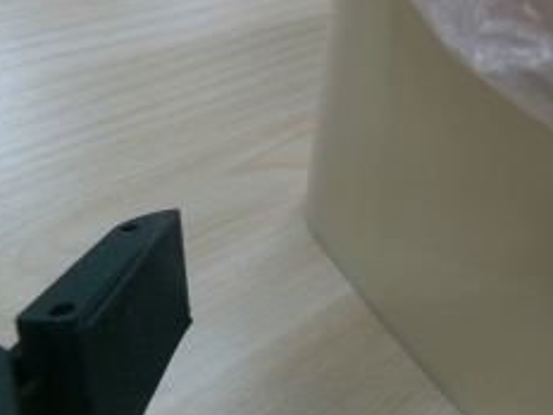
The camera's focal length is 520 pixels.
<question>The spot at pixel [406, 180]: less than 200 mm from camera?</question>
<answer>yes</answer>
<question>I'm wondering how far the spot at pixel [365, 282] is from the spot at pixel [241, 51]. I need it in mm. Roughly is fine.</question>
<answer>148 mm</answer>
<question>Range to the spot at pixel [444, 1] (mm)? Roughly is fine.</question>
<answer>95 mm</answer>
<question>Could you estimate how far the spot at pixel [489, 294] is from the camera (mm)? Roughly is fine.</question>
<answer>122 mm</answer>
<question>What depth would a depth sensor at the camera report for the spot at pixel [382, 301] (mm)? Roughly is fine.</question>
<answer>173 mm</answer>
